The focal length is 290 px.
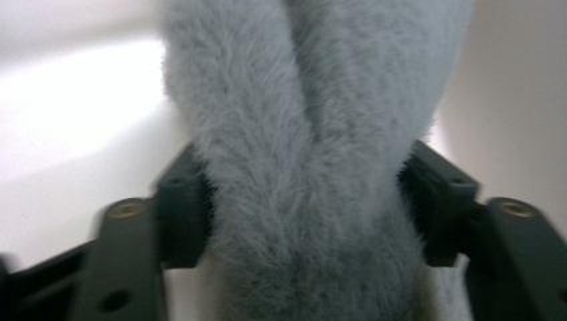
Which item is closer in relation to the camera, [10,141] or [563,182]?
[10,141]

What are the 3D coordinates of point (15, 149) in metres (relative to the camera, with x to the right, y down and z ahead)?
(-0.108, -0.005, 0.116)

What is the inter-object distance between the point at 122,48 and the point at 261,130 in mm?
89

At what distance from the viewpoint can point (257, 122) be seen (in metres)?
0.09

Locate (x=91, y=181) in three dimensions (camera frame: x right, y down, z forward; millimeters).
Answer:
(-82, 9, 122)

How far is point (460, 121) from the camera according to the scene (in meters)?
0.17

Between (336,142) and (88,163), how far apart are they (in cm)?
10.5

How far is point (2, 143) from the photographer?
0.11 m

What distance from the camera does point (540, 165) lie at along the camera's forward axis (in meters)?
0.18

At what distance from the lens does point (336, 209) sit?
0.08 meters

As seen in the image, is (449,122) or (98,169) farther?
(449,122)

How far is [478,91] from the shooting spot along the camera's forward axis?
0.17 metres

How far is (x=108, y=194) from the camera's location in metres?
0.12

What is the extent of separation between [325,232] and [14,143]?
5.02 inches

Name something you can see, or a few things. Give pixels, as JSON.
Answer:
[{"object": "grey fleece roll", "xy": [308, 154]}]

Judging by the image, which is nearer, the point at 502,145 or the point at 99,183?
the point at 99,183

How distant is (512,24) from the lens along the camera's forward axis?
0.615ft
